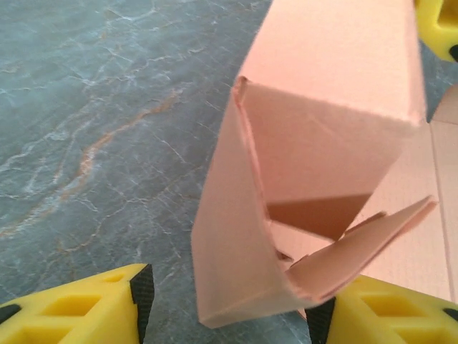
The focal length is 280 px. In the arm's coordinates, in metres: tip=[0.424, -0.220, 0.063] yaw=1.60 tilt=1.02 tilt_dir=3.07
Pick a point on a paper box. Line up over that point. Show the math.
Paper box: pixel (315, 94)
Spot straight below the gripper: (229, 276)
Gap right in the image ≈ 0.008 m
Gap up in the image ≈ 0.022 m
Image right, in the arm's axes = (cos(yaw), sin(yaw)) = (cos(1.60), sin(1.60)) = (-0.029, 1.000)
Image up, in the arm's axes = (-sin(yaw), cos(yaw)) = (-1.000, -0.029)
Move = gap right × image right + gap up × image up = 0.008 × (-0.029, 1.000) + 0.022 × (-1.000, -0.029) = (-0.022, 0.007) m
Target = tip + move = (0.424, -0.220) + (-0.022, 0.007) = (0.402, -0.213) m
Distance to move = √((-0.022)² + 0.007²) = 0.023 m
Lined up before moving (within 0.02 m)? 0.023 ≥ 0.02, so no
